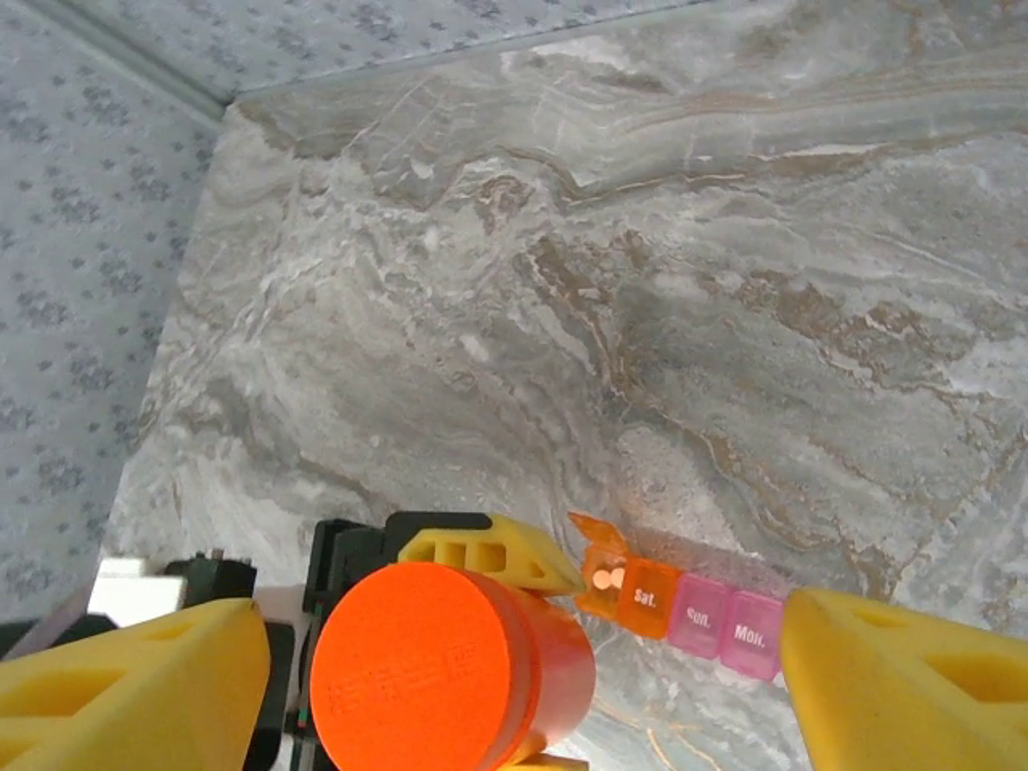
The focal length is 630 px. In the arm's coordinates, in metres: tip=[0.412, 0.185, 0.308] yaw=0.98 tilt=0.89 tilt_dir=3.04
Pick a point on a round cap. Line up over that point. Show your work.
Round cap: at (423, 678)
Going straight down, the gripper lands at: (795, 591)
Error right in the picture ≈ -0.046 m
Error up in the picture ≈ -0.014 m
Picture right, in the arm's axes = (cos(yaw), sin(yaw)) = (cos(0.98), sin(0.98)) = (0.557, 0.830)
Picture up, in the arm's axes = (-sin(yaw), cos(yaw)) = (-0.830, 0.557)
Move = error right × picture right + error up × picture up = -0.046 × (0.557, 0.830) + (-0.014) × (-0.830, 0.557) = (-0.014, -0.046) m
Goal = tip + move = (0.412, 0.185) + (-0.014, -0.046) = (0.398, 0.139) m
Length of the move = √((-0.014)² + (-0.046)²) = 0.048 m
Lined up before the move (within 0.02 m)? 0.048 ≥ 0.02, so no
